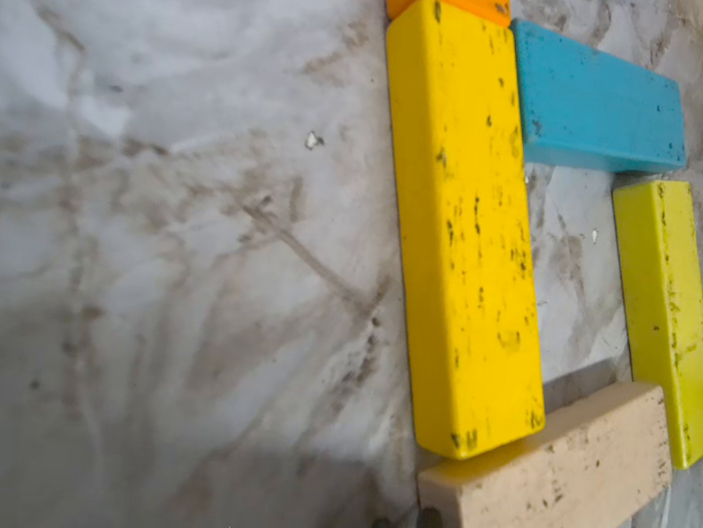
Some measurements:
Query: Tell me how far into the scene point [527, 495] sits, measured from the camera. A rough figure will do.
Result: 0.10 metres.
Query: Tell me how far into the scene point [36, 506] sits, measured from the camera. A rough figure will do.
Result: 0.07 metres.
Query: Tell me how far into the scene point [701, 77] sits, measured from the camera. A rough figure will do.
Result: 0.21 metres.
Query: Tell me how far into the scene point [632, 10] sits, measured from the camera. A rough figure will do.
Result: 0.18 metres.
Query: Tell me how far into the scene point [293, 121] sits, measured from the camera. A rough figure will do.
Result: 0.09 metres.
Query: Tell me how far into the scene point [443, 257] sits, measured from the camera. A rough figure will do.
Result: 0.09 metres.
